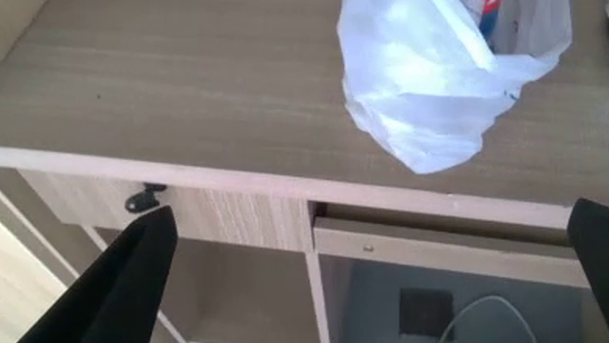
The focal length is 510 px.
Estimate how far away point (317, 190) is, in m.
0.41
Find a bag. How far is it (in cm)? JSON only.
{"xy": [432, 86], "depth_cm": 33.1}
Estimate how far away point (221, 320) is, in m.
0.98
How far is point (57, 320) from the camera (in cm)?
8.9
